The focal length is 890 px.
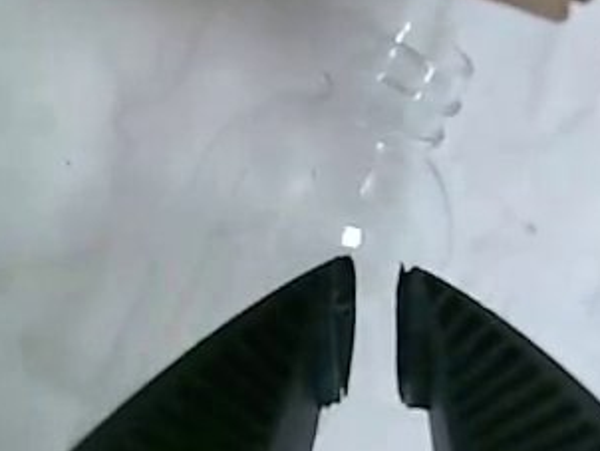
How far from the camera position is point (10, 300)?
189 millimetres

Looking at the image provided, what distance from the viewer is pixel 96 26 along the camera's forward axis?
16.1 centimetres

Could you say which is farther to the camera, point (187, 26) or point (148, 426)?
point (187, 26)

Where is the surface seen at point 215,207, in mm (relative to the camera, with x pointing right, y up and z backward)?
(-16, 3, -173)

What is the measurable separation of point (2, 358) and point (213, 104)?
74 millimetres

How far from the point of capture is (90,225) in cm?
17.8

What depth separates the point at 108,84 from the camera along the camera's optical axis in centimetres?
16.5

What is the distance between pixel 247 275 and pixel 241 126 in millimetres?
31

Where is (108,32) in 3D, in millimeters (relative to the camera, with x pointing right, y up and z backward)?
(-33, 34, -161)

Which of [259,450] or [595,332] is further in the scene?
[595,332]

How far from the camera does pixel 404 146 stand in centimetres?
16.1

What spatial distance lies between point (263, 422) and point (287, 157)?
7.0 centimetres

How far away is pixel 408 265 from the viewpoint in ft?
0.562

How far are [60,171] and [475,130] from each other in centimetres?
7.8

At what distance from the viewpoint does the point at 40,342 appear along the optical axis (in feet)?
0.631

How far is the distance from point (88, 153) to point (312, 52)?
4.7 centimetres

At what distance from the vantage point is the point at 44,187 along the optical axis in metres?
0.176

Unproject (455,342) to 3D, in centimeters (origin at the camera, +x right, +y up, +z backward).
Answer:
(2.1, -1.6, -12.0)

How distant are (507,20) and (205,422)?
3.33 inches

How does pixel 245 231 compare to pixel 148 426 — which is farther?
pixel 245 231

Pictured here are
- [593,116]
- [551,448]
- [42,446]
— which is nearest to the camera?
[551,448]

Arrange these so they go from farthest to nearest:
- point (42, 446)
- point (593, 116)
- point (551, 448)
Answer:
point (42, 446)
point (593, 116)
point (551, 448)

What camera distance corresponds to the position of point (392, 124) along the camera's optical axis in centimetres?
15.9
